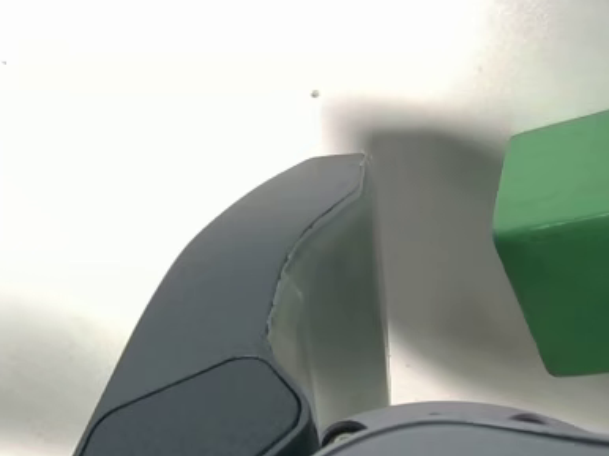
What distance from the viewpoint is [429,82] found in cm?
14.1

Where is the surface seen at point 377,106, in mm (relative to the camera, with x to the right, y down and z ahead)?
(18, -30, 149)

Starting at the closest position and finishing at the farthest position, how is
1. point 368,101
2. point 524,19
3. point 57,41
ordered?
point 524,19 → point 368,101 → point 57,41

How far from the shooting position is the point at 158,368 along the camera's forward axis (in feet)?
0.255

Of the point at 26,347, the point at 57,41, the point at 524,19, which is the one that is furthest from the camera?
the point at 26,347

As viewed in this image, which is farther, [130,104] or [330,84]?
[130,104]

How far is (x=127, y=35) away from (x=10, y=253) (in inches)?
4.51

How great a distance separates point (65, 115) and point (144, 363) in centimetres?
13.0

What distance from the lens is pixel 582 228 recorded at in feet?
0.318

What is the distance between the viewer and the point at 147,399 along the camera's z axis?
0.243 ft

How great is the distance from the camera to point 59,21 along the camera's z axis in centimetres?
16.9

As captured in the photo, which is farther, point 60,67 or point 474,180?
point 60,67

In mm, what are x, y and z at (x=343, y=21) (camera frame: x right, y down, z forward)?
(9, -47, 140)

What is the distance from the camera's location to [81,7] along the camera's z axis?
0.536ft

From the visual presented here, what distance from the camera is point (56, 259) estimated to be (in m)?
0.232

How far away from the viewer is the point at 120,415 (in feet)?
0.241

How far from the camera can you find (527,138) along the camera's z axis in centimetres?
13.4

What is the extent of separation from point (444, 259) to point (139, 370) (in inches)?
4.29

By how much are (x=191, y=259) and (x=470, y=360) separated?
0.403 feet

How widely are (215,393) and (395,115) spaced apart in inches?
3.74

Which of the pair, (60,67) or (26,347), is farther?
(26,347)

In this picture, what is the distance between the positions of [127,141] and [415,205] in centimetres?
8.7

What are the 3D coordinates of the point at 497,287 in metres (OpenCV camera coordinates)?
(0.054, 0.017, 0.169)
